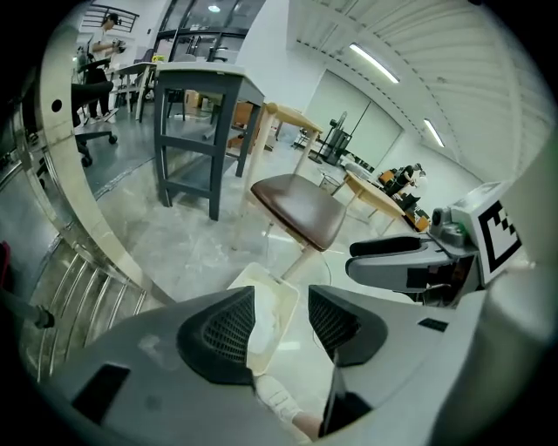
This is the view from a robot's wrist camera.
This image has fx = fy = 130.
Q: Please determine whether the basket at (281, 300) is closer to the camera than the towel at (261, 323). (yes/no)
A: no
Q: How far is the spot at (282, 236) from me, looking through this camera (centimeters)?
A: 90.2 centimeters
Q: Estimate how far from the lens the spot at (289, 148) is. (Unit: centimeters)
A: 309.9 centimeters
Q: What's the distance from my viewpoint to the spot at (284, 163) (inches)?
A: 83.1 inches
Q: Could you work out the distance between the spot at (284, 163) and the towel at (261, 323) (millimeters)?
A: 2186 millimeters
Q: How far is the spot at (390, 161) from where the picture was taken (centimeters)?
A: 400.7 centimeters
